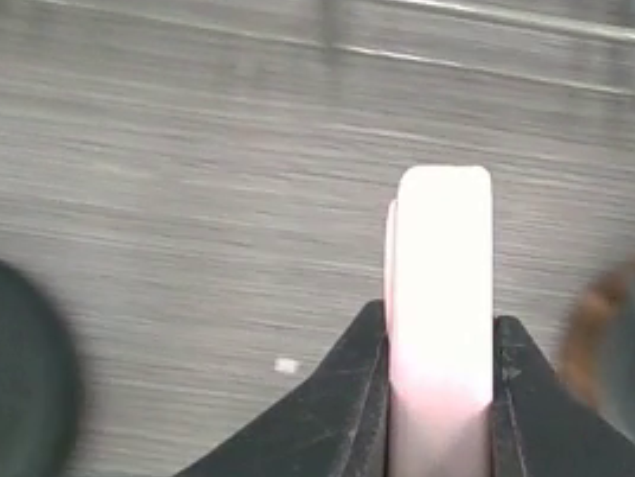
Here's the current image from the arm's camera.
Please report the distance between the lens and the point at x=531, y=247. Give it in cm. Depth: 33.3 cm.
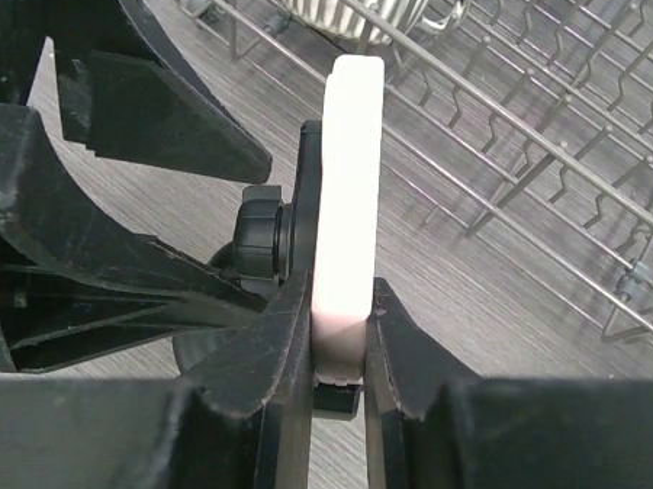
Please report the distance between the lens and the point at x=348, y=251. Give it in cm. Depth: 11.3 cm.
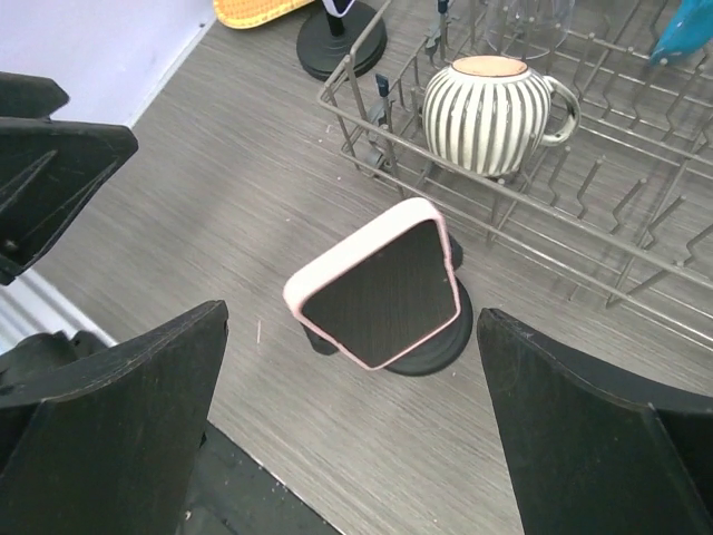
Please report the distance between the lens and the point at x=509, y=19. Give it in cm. Depth: 40.7 cm.
